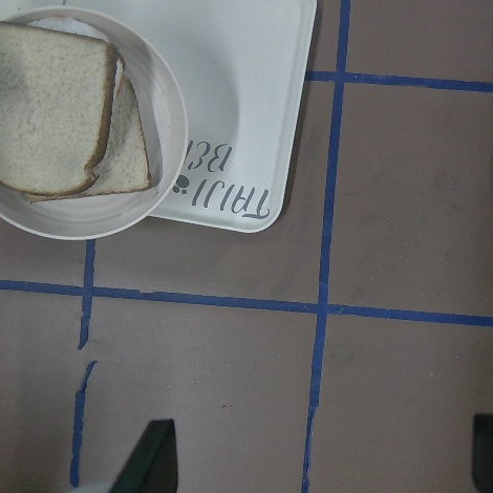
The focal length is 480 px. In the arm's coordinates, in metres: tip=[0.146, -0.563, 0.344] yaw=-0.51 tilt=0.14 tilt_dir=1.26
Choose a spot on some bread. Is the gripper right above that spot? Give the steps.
Bread: pixel (48, 81)
Where the gripper would land: (308, 320)
Gap right in the image ≈ -0.214 m
Gap up in the image ≈ 0.215 m
Image right, in the arm's axes = (cos(yaw), sin(yaw)) = (cos(-0.51), sin(-0.51)) = (0.873, -0.488)
Image up, in the arm's axes = (-sin(yaw), cos(yaw)) = (0.488, 0.873)
Move = gap right × image right + gap up × image up = -0.214 × (0.873, -0.488) + 0.215 × (0.488, 0.873) = (-0.082, 0.292) m
Goal = tip + move = (0.146, -0.563) + (-0.082, 0.292) = (0.064, -0.271) m
Length of the move = √((-0.082)² + 0.292²) = 0.303 m
Lined up (within 0.02 m)? 0.303 ≥ 0.02, so no
